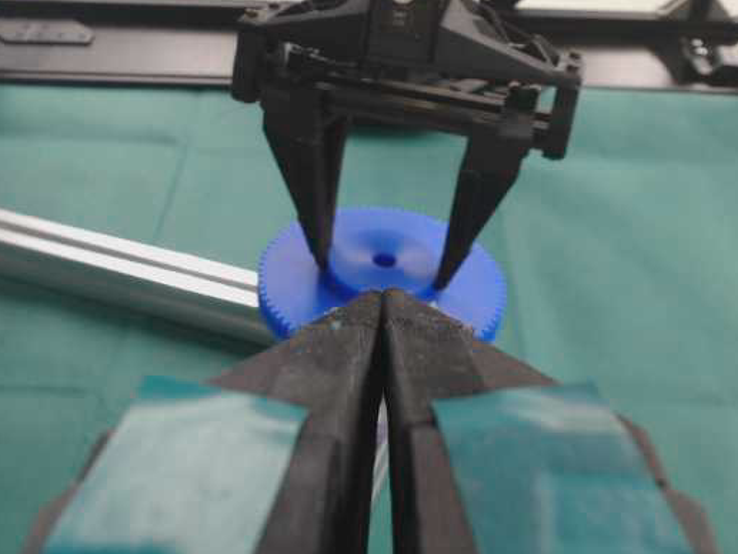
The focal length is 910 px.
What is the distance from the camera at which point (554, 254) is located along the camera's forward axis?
53.7 centimetres

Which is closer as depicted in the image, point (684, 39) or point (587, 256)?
point (587, 256)

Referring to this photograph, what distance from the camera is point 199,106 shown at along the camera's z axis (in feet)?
2.158

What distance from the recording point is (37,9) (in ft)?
2.516

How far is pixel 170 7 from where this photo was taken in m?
0.766

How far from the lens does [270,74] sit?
0.319 meters

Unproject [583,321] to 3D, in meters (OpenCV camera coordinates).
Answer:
(0.116, 0.024, 0.494)

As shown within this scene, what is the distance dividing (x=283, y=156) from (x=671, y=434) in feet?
0.789

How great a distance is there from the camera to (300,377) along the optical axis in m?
0.082

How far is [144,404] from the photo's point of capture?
0.214 feet

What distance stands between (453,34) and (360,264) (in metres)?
0.086

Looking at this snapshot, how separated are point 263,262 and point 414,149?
320 mm

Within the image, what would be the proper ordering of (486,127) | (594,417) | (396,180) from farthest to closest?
(396,180), (486,127), (594,417)

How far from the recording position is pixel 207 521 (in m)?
0.054

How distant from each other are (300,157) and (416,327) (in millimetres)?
234

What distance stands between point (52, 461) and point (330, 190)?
0.630ft

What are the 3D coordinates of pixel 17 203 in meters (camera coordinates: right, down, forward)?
(-0.216, -0.045, 0.556)

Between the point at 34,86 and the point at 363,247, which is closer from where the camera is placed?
the point at 363,247

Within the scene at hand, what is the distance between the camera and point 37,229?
19.28 inches

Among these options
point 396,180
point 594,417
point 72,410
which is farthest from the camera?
point 396,180

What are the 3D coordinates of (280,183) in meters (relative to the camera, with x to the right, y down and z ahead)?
(-0.057, -0.060, 0.587)

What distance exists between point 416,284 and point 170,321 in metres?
0.204

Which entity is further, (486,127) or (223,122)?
(223,122)
